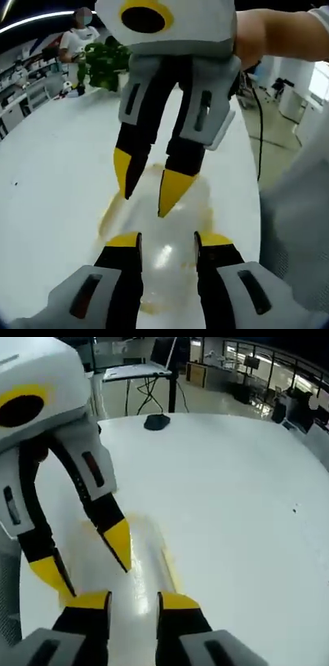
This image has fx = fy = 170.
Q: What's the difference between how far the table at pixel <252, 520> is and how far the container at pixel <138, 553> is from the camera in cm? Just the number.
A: 6.2
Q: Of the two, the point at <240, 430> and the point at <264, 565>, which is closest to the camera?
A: point at <264, 565>
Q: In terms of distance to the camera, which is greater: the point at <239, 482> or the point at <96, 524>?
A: point at <239, 482>
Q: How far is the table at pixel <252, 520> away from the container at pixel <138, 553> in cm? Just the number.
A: 22.6
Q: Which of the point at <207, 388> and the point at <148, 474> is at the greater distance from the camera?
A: point at <207, 388>
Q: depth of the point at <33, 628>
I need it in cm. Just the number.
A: 13.9
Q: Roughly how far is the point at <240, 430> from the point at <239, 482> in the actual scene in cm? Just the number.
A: 31.9
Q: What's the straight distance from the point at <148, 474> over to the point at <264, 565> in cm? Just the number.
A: 28.8
